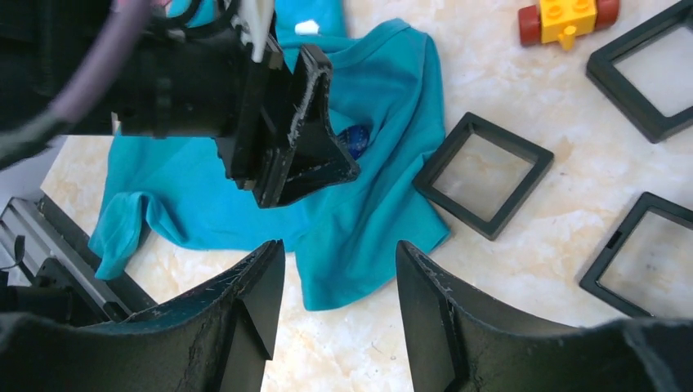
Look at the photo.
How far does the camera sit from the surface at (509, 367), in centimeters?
Around 5.0 cm
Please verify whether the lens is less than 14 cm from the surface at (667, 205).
No
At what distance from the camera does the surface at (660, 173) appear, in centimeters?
Around 21.7 cm
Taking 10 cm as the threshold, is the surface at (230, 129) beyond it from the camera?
Yes
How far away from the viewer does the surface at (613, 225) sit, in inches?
Around 8.7 in
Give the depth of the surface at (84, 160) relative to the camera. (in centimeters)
Around 53.1 cm
